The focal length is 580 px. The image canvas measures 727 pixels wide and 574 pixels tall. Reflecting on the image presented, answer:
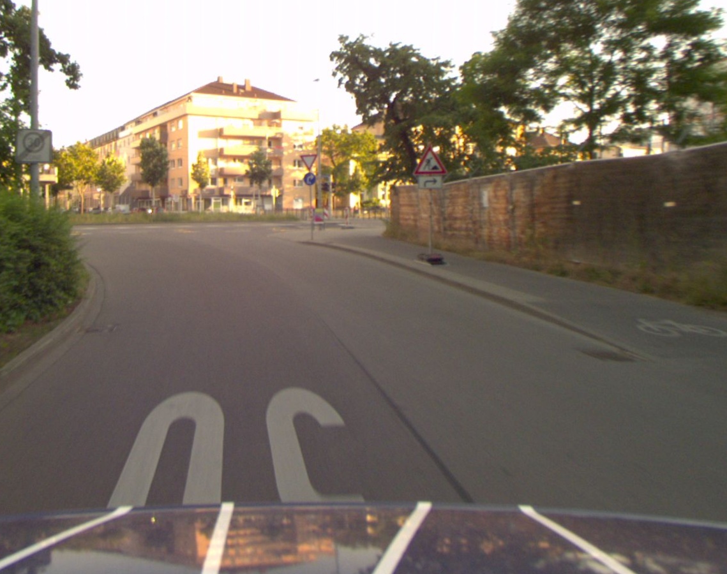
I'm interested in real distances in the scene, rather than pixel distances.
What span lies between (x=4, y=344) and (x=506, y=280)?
9.67 metres

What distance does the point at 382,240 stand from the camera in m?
24.0

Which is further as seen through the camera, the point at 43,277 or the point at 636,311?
the point at 636,311

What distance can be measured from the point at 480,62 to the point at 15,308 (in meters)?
12.2

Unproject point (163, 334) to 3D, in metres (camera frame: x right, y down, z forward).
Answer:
(-2.75, 0.66, 7.57)

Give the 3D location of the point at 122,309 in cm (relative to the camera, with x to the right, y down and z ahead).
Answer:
(-408, 41, 922)

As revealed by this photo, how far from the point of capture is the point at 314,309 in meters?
9.60

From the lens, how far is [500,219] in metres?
16.2

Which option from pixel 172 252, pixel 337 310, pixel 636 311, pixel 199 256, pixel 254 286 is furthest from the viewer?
pixel 172 252

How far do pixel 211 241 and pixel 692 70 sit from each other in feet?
55.3

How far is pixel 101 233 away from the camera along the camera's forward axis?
2806 cm

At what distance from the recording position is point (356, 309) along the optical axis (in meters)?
9.68

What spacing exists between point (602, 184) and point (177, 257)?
37.5 feet

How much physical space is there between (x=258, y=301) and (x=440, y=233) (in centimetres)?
1162

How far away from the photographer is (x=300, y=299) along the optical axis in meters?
10.4

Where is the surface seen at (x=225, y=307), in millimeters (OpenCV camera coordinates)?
(-2340, 353, 9444)

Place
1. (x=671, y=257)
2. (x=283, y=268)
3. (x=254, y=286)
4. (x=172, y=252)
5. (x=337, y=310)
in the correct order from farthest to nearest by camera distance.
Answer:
(x=172, y=252)
(x=283, y=268)
(x=254, y=286)
(x=671, y=257)
(x=337, y=310)

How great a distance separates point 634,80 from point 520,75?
7.38 feet

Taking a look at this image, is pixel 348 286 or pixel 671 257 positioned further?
pixel 348 286

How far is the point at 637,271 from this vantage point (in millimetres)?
11233

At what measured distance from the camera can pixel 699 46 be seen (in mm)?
14333

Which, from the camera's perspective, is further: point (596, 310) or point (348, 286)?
point (348, 286)

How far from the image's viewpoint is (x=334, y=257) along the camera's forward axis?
60.4 ft
